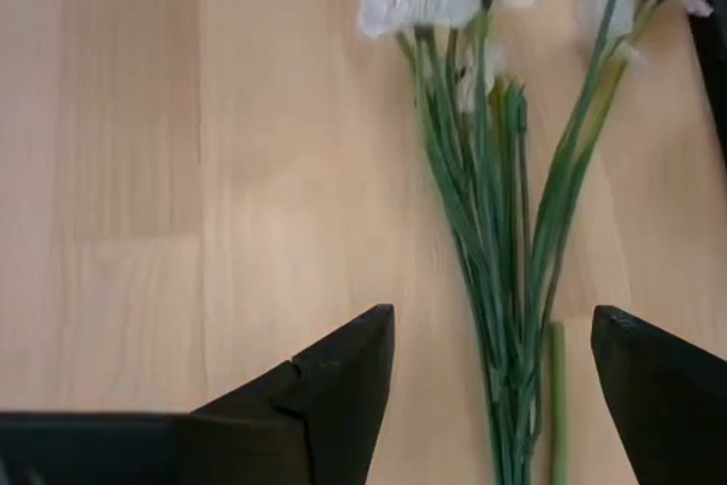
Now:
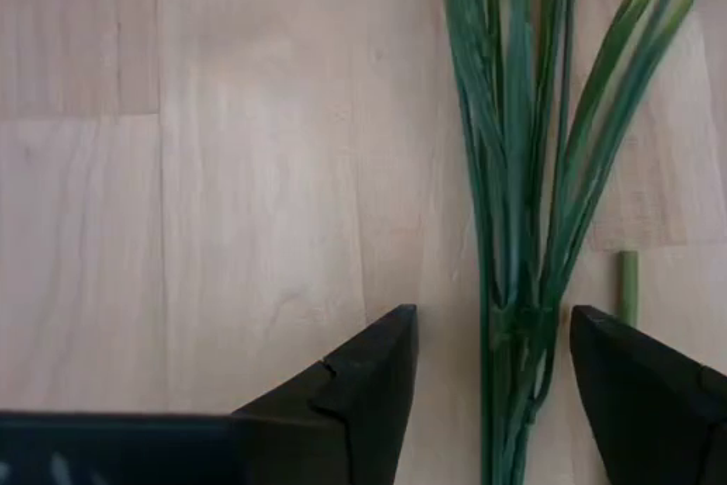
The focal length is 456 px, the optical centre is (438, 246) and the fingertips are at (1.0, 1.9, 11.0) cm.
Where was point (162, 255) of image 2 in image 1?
[202, 338]
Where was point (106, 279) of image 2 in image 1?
[159, 359]
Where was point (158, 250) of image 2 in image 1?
[199, 335]
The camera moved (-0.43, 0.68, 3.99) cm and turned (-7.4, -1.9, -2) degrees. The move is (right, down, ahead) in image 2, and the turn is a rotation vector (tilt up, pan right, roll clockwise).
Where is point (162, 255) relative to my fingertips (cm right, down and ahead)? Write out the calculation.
In image 1: (202, 338)
Lens distortion: small
With the camera's turn undone = (202, 338) rotated by (7.4, 1.9, 2) degrees = (223, 269)
Disparity in x = 223 - 162 = 61 px
Pixels from centre = 223 - 438 = -215 px
Depth = (focal length * move right - pixels from centre * move ahead) / disparity = (456 * (-0.43) - (-215) * 3.99) / 61 = (-196.08 - (-857.85)) / 61 = 661.77 / 61 = 10.8 cm
Right of the camera = (x - centre x) * depth / focal length = (162 - 438) * 10.8 / 456 = -6.5 cm
Down from the camera = (y - centre y) * depth / focal length = (255 - 246) * 10.8 / 456 = 0.2 cm
From the fingertips = (right, down, depth) - fingertips = (-6.5, 0.2, 10.8) - (1.0, 1.9, 11.0) = (-7.5, -1.7, -0.2) cm
If I closed now, would that point be between the fingertips? no
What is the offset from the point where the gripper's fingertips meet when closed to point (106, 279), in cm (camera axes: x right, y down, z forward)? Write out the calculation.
In image 1: (159, 359)
Lens distortion: small
With the camera's turn undone = (159, 359) rotated by (7.4, 1.9, 2) degrees = (182, 287)
Disparity in x = 182 - 106 = 76 px
Pixels from centre = 182 - 438 = -256 px
Depth = (focal length * move right - pixels from centre * move ahead) / disparity = (456 * (-0.43) - (-256) * 3.99) / 76 = (-196.08 - (-1021.44)) / 76 = 825.36 / 76 = 10.9 cm
Right of the camera = (x - centre x) * depth / focal length = (106 - 438) * 10.9 / 456 = -7.9 cm
Down from the camera = (y - centre y) * depth / focal length = (279 - 246) * 10.9 / 456 = 0.8 cm
From the fingertips = (right, down, depth) - fingertips = (-7.9, 0.8, 10.9) - (1.0, 1.9, 11.0) = (-8.9, -1.1, -0.1) cm
If I closed now, would that point be between the fingertips? no
